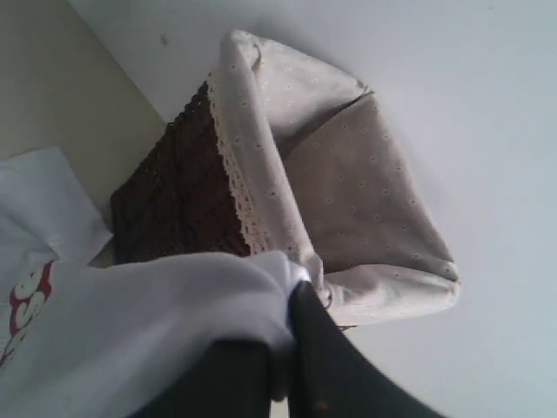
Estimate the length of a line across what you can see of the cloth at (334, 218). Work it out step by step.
Physical span ≈ 29.4 cm
Endpoints: (246, 32), (382, 320)
Span in pixels = sqrt((382 - 246)^2 + (320 - 32)^2) = 318 px
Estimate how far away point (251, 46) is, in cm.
41.6
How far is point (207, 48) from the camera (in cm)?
70.0
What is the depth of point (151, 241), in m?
0.52
